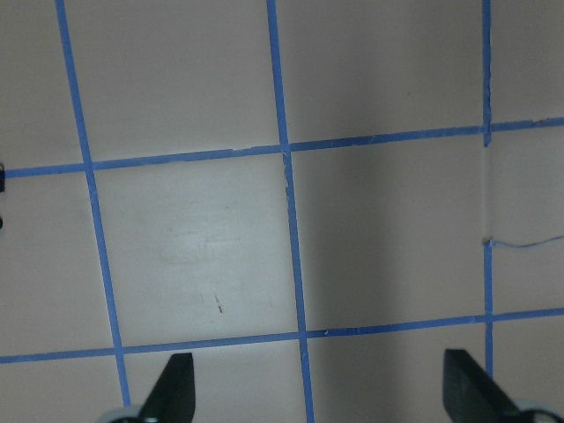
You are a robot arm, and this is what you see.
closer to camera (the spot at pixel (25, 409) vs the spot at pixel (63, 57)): the spot at pixel (63, 57)
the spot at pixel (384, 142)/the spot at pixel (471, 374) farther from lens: the spot at pixel (384, 142)
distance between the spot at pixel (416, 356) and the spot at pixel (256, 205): 29.1 cm
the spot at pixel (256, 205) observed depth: 50.8 cm
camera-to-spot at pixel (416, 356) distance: 54.7 cm
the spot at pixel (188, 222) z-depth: 51.1 cm
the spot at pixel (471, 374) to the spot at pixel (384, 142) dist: 39.9 cm
